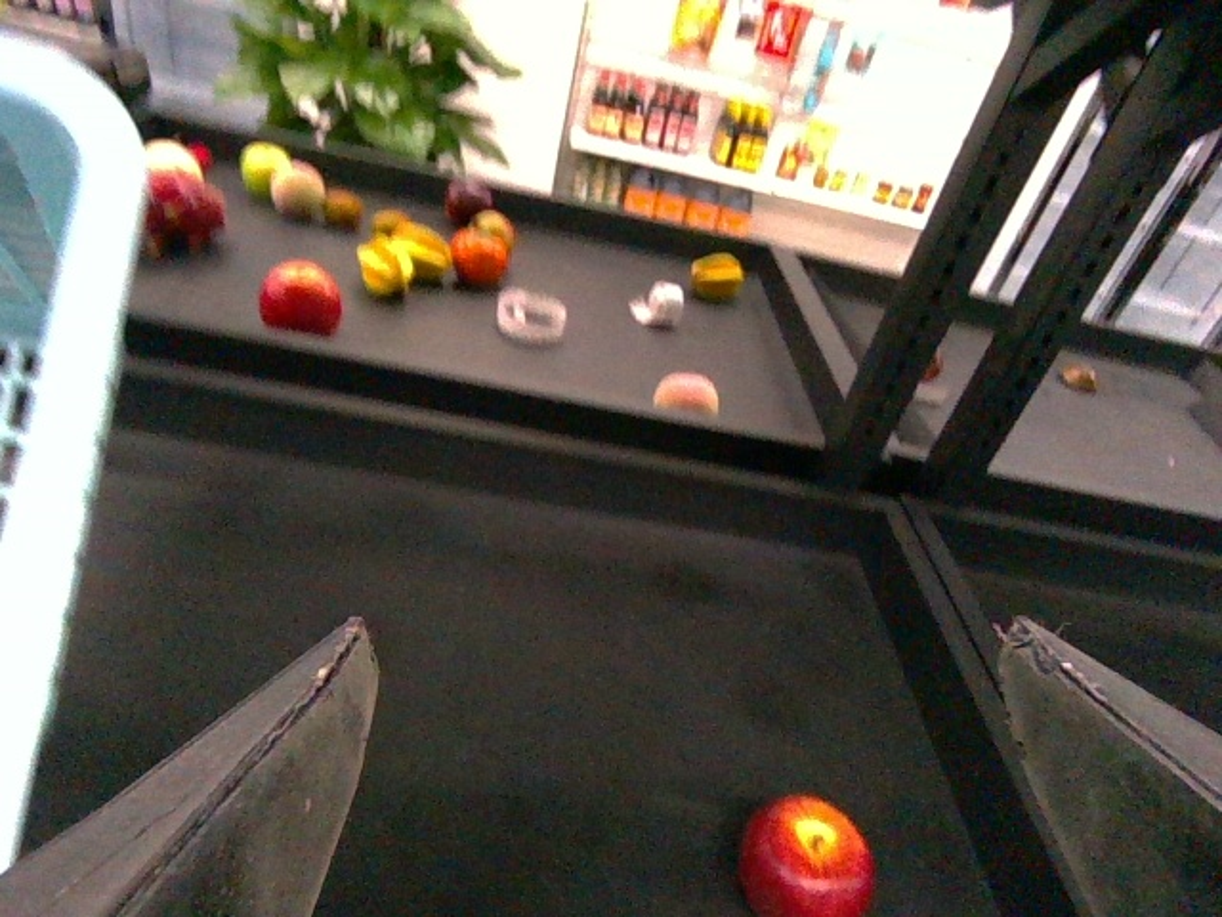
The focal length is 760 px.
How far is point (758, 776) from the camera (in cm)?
56.8
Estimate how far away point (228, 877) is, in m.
0.070
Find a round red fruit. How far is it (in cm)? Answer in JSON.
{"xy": [806, 853], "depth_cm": 46.8}
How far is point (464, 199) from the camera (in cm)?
136.2
